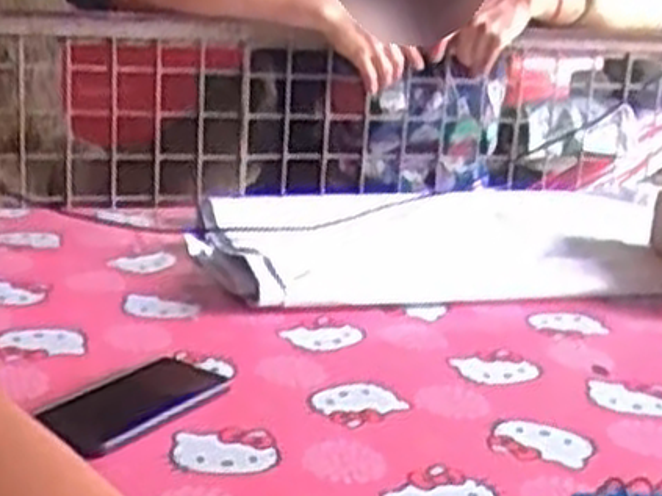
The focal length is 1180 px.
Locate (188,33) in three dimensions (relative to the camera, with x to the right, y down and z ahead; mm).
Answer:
(-180, -271, 1510)

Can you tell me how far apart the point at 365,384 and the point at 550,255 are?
429 millimetres

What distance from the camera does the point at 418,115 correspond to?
164.0 cm

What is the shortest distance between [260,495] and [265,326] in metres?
0.320

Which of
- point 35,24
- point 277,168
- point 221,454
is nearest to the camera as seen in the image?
point 221,454

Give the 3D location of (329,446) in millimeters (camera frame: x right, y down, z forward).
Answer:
(-1, 152, 896)

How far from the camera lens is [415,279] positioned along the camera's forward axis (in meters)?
1.265

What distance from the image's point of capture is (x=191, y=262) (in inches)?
51.23

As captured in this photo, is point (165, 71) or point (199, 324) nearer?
point (199, 324)

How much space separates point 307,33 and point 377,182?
0.250 metres

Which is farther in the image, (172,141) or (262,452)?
(172,141)

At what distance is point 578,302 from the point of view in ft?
4.065

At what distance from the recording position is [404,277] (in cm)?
125.5

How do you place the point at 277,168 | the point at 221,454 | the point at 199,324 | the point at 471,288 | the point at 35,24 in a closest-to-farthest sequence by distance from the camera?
the point at 221,454 < the point at 199,324 < the point at 471,288 < the point at 35,24 < the point at 277,168

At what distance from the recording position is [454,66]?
5.234 feet

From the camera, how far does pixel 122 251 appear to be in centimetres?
131.4

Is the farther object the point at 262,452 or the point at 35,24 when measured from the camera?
the point at 35,24

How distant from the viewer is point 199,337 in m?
1.085

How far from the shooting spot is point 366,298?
3.916ft

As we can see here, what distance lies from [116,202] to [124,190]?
0.80 inches

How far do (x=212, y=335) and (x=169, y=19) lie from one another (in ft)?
1.792

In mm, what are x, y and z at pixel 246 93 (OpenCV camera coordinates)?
(-110, -202, 1553)

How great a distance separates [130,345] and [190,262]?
9.64 inches
